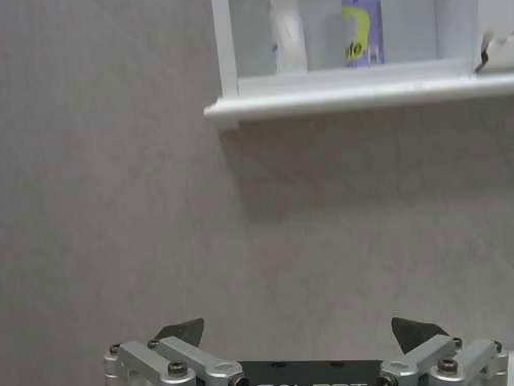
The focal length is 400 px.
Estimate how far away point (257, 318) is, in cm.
56.9
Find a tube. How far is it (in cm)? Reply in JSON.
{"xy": [286, 28], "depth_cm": 44.8}
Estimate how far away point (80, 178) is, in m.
0.525
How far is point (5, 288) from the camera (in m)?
0.545
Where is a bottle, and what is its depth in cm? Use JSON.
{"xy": [363, 24], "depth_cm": 44.9}
